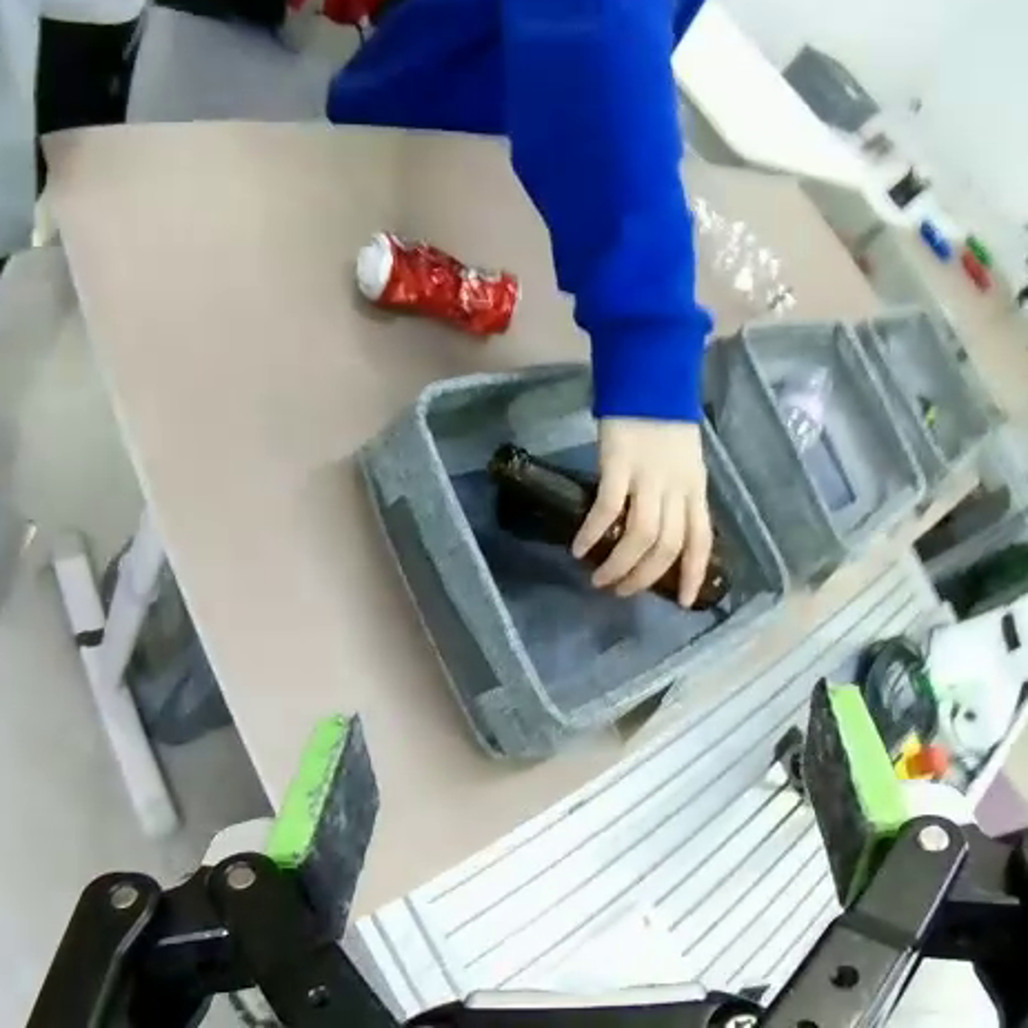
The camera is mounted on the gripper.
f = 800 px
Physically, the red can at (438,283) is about 0.13 meters in length.
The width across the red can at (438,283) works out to 0.05 meters.
